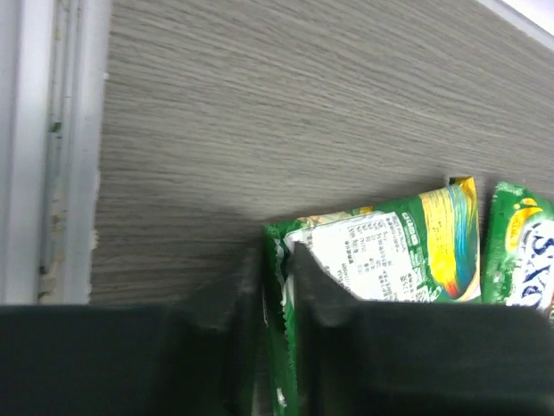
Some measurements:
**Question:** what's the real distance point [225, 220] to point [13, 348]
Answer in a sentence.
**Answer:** My estimate is 11.3 cm.

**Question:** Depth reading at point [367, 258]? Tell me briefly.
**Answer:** Close to 15.3 cm.

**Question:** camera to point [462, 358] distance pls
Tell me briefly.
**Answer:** 3.2 cm.

